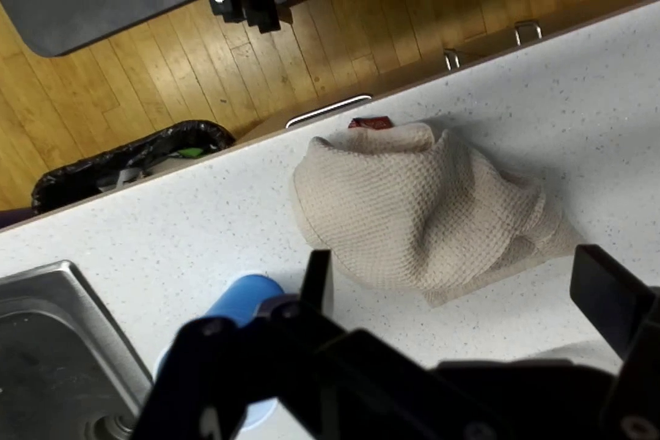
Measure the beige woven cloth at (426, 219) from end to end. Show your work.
Physical size ≈ 21.1 cm
Edges: (307, 152), (519, 271)
Size in the image = √((519 − 307)² + (271 − 152)²) = 243 px
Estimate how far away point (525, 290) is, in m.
0.419
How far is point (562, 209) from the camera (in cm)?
35.7
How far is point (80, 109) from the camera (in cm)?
125.7
